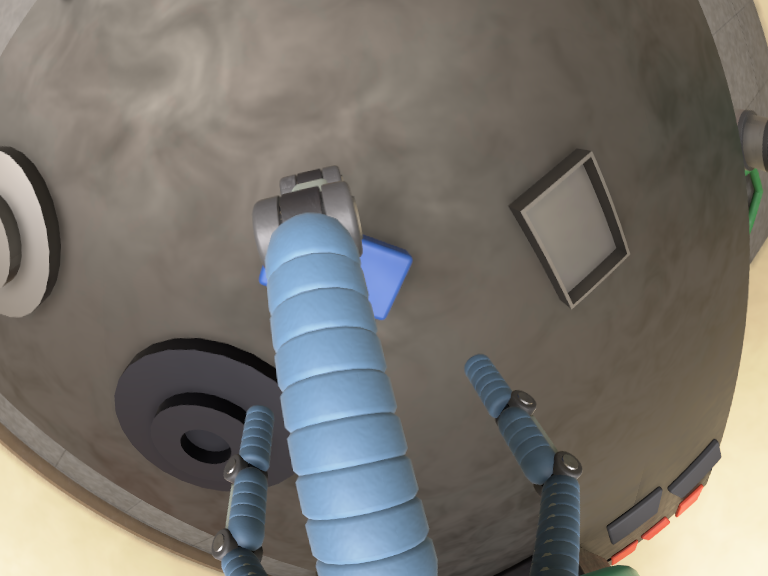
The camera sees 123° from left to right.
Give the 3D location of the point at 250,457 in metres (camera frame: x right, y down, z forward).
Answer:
(-0.063, 0.080, 0.149)

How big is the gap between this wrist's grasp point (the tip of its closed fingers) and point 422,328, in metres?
0.109

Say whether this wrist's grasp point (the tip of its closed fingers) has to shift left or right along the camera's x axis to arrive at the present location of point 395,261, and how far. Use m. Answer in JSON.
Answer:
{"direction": "right", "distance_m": 0.022}

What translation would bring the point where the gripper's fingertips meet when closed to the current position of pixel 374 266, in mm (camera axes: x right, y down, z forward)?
(9, -38, 51)

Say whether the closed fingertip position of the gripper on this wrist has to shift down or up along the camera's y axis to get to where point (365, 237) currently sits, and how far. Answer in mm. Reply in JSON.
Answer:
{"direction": "up", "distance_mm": 57}

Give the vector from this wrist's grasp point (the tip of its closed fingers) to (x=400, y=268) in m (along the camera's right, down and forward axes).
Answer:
(0.025, -0.037, 0.055)

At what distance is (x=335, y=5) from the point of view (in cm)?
16.7

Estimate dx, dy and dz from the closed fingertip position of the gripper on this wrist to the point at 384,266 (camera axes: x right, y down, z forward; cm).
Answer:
(1.5, -3.8, 5.3)

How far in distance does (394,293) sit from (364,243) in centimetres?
4.0

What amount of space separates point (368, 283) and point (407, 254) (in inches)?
1.23

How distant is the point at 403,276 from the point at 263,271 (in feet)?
0.293

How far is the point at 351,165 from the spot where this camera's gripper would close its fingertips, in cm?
10.8

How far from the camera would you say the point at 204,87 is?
17.4 cm

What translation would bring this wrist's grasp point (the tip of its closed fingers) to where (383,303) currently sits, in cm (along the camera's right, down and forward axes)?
(1.4, -1.5, 6.4)

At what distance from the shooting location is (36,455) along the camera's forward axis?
1.162 meters

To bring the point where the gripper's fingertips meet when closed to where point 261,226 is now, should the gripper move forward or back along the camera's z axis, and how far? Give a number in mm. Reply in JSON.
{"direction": "back", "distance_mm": 116}

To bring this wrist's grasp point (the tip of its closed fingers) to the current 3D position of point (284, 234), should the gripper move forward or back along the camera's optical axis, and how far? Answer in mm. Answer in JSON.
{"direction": "back", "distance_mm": 120}

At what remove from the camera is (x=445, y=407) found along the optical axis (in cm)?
31.6

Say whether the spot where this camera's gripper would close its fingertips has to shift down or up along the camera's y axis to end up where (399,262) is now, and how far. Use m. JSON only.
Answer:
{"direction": "up", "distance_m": 0.041}

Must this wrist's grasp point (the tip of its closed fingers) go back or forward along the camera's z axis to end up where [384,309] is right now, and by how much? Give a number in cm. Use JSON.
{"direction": "forward", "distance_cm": 6.6}
